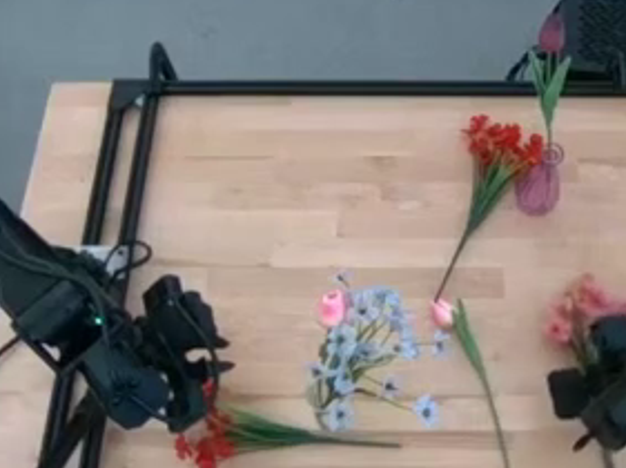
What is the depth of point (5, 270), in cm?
68.1
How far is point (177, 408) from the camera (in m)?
0.776
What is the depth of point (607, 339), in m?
0.882
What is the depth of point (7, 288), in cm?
67.5
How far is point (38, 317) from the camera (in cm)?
67.0
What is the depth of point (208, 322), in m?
0.775
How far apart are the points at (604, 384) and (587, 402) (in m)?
0.035
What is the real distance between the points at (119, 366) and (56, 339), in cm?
6.5
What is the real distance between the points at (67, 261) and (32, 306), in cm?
23.1
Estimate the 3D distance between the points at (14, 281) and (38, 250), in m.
0.203
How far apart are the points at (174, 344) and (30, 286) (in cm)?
16.0
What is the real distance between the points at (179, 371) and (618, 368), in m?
0.522
